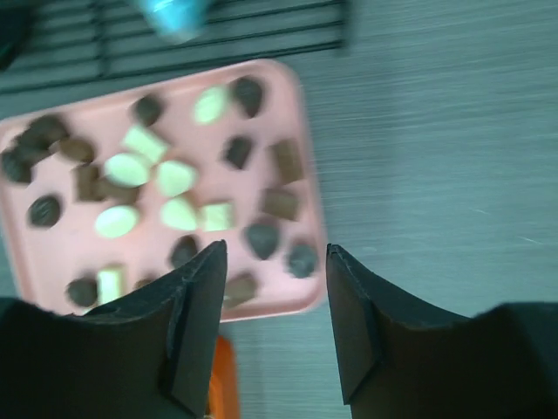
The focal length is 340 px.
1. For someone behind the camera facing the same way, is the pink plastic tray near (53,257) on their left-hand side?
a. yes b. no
a
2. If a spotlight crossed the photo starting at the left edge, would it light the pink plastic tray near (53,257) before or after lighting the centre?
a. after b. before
b
